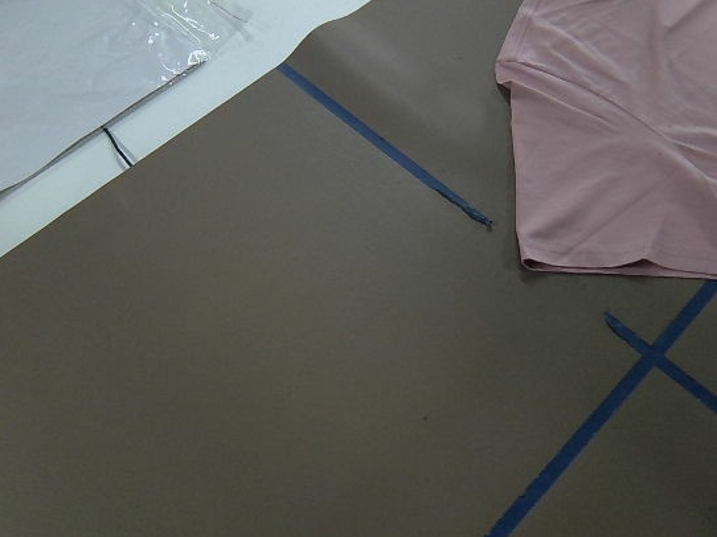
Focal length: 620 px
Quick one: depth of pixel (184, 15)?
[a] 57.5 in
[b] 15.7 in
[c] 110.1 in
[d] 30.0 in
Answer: [d]
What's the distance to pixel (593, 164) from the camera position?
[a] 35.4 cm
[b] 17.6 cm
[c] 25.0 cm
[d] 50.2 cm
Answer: [d]
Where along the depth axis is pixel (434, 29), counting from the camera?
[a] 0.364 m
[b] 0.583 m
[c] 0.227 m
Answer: [b]
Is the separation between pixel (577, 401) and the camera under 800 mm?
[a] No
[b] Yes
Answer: [b]
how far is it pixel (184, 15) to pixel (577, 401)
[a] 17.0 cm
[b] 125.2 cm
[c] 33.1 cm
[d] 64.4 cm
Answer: [d]
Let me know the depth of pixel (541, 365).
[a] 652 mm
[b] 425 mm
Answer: [b]
